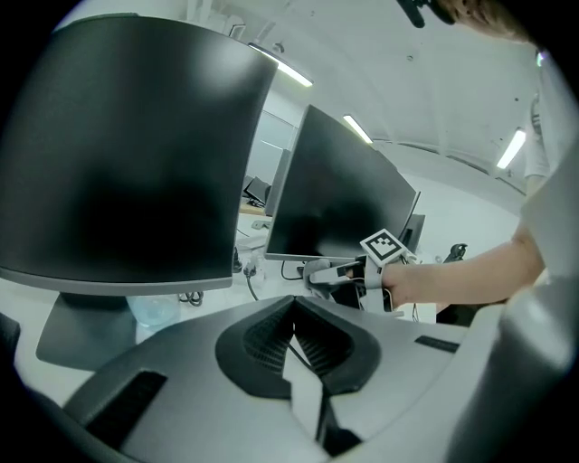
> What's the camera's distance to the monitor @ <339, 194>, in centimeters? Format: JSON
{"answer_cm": 29.6}
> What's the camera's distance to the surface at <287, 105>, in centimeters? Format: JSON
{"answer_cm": 224.1}
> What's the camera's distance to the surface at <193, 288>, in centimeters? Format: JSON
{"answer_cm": 14.0}
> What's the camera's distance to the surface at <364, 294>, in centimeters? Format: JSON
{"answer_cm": 23.3}
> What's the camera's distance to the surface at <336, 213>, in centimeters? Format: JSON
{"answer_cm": 31.3}
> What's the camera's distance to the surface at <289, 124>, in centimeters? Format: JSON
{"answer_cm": 245.3}
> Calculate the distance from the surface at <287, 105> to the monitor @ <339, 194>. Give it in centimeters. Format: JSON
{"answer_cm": 316.7}
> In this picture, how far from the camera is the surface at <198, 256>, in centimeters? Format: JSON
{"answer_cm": 13.9}
